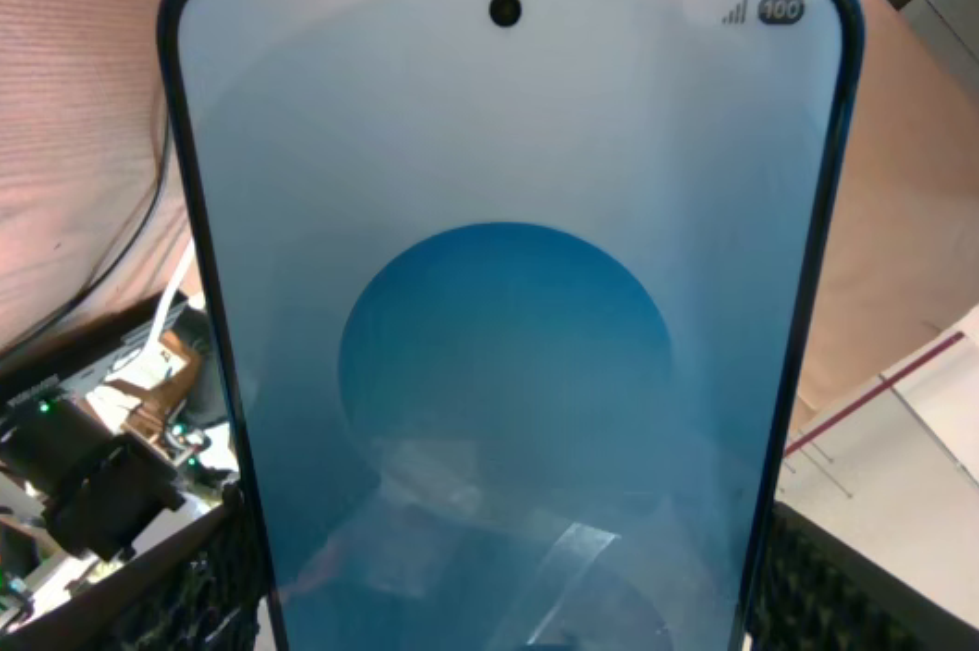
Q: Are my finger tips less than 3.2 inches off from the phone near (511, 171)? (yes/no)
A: Yes.
